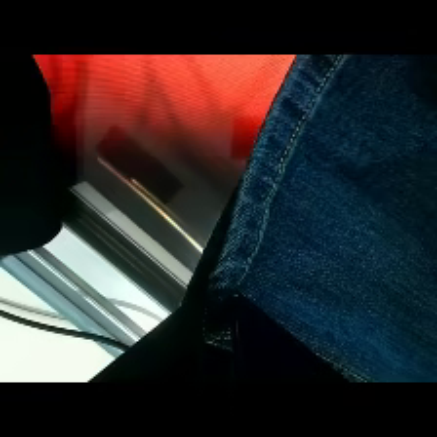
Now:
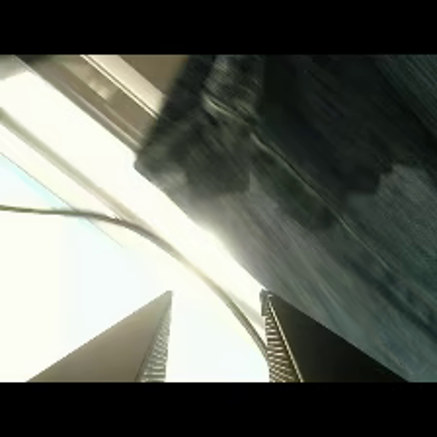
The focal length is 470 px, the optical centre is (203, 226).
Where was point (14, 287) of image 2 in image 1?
[52, 361]
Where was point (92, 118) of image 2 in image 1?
[105, 256]
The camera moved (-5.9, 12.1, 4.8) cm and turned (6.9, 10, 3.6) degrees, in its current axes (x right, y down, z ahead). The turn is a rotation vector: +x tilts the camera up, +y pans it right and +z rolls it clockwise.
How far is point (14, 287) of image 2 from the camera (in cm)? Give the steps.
Match in image 1: (52, 361)
Lens distortion: small
Without the rotation = (52, 361) rotated by (-6.9, -10, -3.6) degrees = (-43, 452)
Disparity in y = 452 − 287 = 165 px
Pixels from centre = 452 − 226 = 226 px
Depth = (focal length × move down − pixels from centre × move ahead) ÷ disparity = (470 × 12.1 − 226 × 4.8) ÷ 165 = (5687 − 1084.8) ÷ 165 = 4602.2 ÷ 165 = 27.9 cm
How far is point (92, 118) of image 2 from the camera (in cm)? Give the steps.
Match in image 1: (105, 256)
Lens distortion: small
Without the rotation = (105, 256) rotated by (-6.9, -10, -3.6) degrees = (17, 326)
Disparity in y = 326 − 118 = 208 px
Pixels from centre = 326 − 226 = 100 px
Depth = (focal length × move down − pixels from centre × move ahead) ÷ disparity = (470 × 12.1 − 100 × 4.8) ÷ 208 = (5687 − 480) ÷ 208 = 5207 ÷ 208 = 25.0 cm
